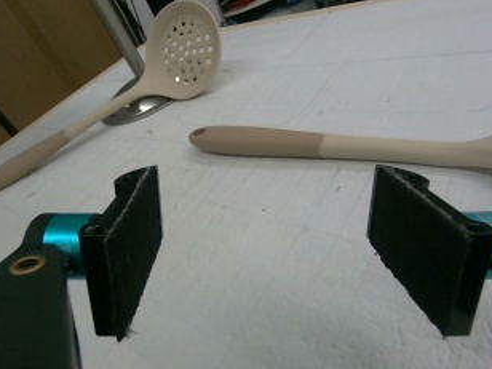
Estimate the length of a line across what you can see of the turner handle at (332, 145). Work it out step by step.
Physical size ≈ 18.6 cm
Endpoints: (189, 138), (474, 152)
Size in pixels = √((474 − 189)² + (152 − 138)²) = 285 px
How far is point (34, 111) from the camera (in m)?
1.793
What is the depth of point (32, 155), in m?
0.389
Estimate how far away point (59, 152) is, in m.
0.415
